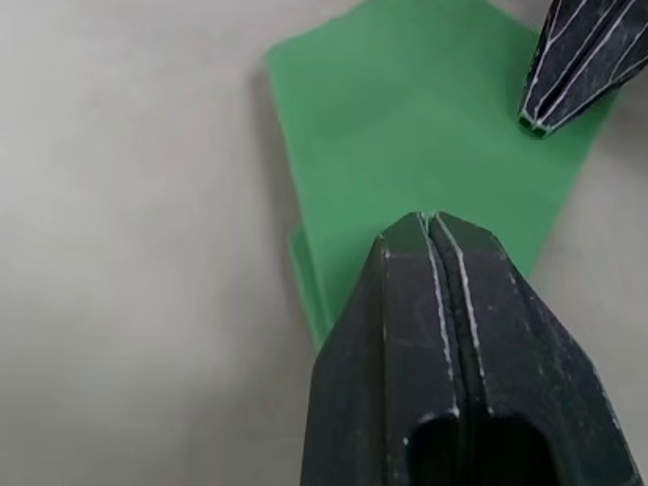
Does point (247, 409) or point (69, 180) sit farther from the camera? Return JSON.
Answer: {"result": "point (69, 180)"}
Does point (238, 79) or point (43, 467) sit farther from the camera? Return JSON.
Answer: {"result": "point (238, 79)"}
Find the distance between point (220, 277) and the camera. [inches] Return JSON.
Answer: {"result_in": 4.6}
